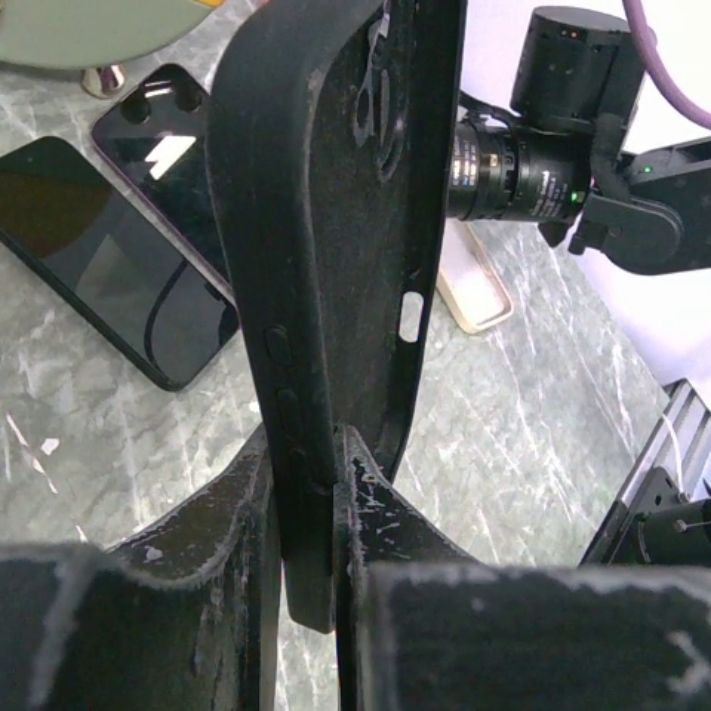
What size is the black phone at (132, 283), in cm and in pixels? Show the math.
True span ≈ 14.7 cm
Edges: (0, 159), (211, 357)
Span in the image = sqrt((211 - 0)^2 + (357 - 159)^2) = 289 px
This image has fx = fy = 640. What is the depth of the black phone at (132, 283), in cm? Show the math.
Depth = focal length * true span / span in the image = 640 * 14.7 / 289 = 32.6 cm
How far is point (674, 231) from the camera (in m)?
0.34
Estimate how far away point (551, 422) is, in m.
0.54
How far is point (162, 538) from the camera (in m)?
0.08
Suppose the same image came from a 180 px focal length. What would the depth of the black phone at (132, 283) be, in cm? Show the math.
Depth = focal length * true span / span in the image = 180 * 14.7 / 289 = 9.2 cm
